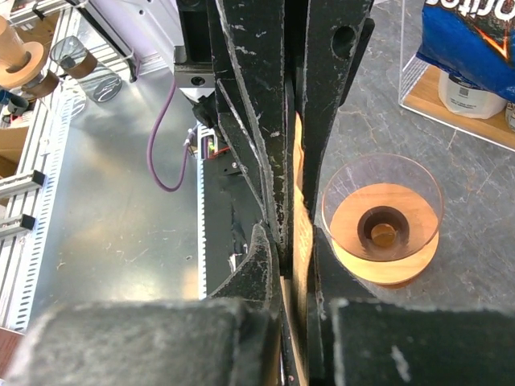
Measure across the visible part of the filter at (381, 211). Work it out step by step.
Real span ~ 14.8 cm
Opposite edges: (370, 281), (391, 154)
Span in the image = sqrt((391 - 370)**2 + (281 - 154)**2) = 129 px
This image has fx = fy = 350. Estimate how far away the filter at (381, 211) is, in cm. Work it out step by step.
Depth = focal length * real span / span in the image = 350 * 14.8 / 129 = 40.2 cm
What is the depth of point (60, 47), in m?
0.753
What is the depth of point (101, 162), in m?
0.755
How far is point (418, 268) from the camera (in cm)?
37.1
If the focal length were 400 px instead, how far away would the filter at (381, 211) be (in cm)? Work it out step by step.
Depth = focal length * real span / span in the image = 400 * 14.8 / 129 = 45.9 cm
